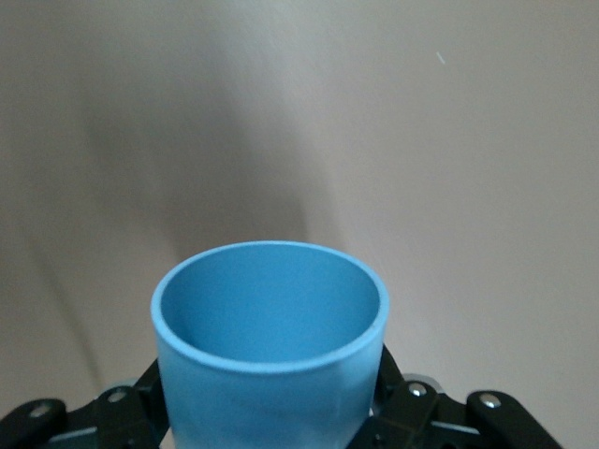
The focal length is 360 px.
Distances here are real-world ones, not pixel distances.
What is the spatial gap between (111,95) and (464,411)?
22.6cm

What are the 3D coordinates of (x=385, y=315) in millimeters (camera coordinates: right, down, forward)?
(26, 28, 111)

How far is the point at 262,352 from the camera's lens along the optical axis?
0.518ft

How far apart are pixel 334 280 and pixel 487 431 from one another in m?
0.07

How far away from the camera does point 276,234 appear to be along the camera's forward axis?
21.4cm

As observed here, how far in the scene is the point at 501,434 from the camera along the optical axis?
9.0 centimetres

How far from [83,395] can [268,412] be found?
0.588 feet

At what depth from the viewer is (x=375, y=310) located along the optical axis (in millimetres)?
123

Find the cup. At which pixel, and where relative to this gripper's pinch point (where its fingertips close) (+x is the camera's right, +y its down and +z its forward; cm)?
(271,347), offset (-0.2, -0.6, -0.5)

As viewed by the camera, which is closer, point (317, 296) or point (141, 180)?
point (317, 296)

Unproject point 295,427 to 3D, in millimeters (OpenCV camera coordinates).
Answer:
(-2, 54, 97)

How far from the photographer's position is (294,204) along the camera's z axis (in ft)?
0.71

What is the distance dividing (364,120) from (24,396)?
0.26 meters

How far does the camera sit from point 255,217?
8.43 inches

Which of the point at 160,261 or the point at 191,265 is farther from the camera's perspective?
the point at 160,261

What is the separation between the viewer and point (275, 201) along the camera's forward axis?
21.4 centimetres

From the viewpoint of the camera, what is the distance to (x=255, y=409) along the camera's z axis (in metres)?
0.09

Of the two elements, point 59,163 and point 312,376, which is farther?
point 59,163
